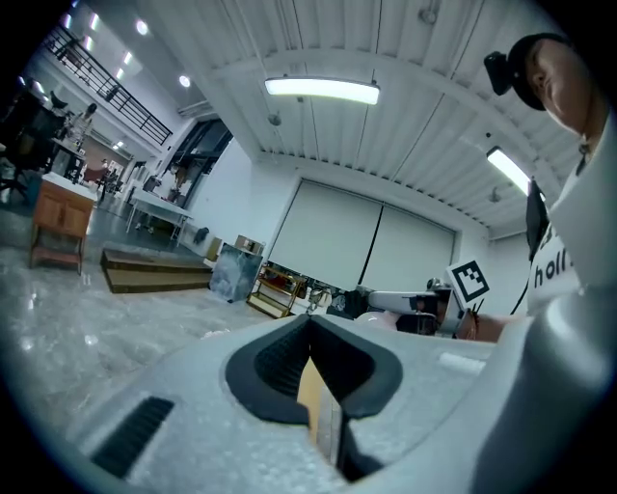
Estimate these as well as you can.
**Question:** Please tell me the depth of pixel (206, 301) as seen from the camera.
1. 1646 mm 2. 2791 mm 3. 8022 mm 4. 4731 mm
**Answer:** 1

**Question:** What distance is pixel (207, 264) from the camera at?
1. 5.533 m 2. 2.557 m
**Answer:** 2

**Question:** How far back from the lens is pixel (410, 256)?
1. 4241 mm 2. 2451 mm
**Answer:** 2

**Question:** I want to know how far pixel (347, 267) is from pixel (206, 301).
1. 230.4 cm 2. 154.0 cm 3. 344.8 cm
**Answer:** 1

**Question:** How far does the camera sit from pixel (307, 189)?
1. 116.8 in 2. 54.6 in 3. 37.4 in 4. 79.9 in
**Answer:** 1

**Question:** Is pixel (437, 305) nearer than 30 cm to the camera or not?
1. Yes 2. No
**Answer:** 1

